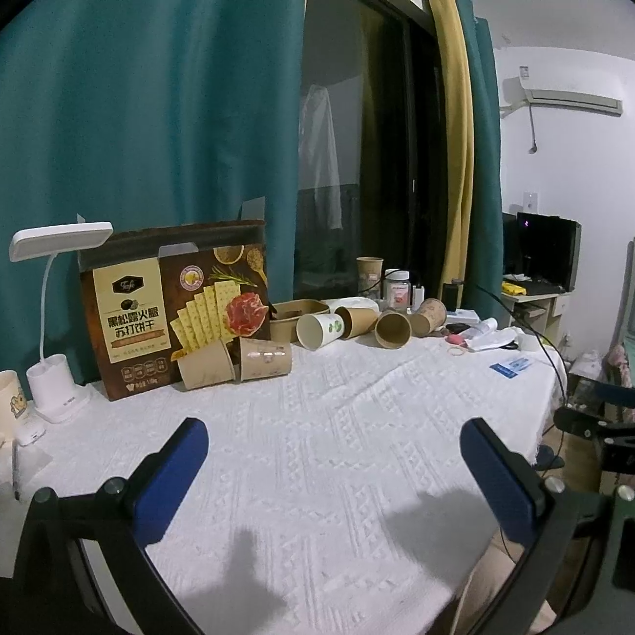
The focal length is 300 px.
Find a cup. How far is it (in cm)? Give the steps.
Position in the image: (316, 329)
Endpoints: (296, 332), (343, 331)
Span in the image = √((343 − 296)² + (332 − 331)²) = 47 px
Physical span ≈ 9.7 cm
Depth = focal length × physical span / span in the image = 300 × 9.7 / 47 = 61.9 cm
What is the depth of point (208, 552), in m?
0.193
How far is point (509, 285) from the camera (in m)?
1.228
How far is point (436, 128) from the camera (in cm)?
103.5
